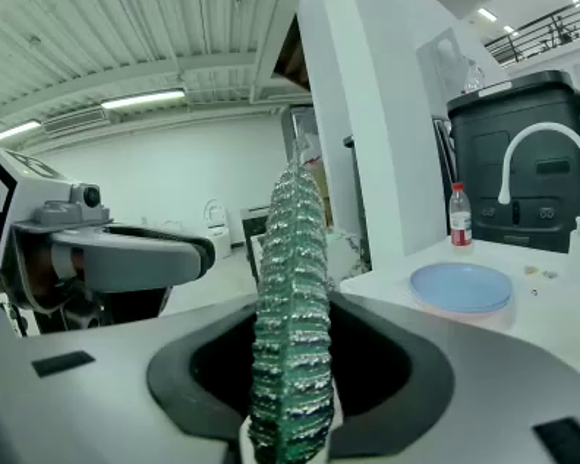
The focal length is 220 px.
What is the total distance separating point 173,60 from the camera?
1.989 metres

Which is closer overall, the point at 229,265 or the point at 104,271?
the point at 104,271

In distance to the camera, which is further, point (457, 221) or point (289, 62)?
point (289, 62)

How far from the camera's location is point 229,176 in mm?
3918

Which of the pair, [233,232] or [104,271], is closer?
[104,271]

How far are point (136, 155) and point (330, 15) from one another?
417.0cm

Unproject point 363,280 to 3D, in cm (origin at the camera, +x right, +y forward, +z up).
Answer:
(20.7, 61.7, -14.1)

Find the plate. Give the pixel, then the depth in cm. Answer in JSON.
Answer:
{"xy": [462, 286], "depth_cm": 49.1}

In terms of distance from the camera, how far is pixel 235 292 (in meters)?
2.703

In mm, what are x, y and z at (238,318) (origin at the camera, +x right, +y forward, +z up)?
(-20, 86, -34)

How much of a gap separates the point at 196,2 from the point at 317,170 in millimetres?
2053

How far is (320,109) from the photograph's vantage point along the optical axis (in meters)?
1.525

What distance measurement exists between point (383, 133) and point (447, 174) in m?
0.751

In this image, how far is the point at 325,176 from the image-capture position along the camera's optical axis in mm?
1817

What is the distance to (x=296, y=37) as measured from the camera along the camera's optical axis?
215.5cm

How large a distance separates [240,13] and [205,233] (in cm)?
326.4

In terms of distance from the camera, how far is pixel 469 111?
655 mm

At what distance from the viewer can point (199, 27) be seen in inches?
66.38
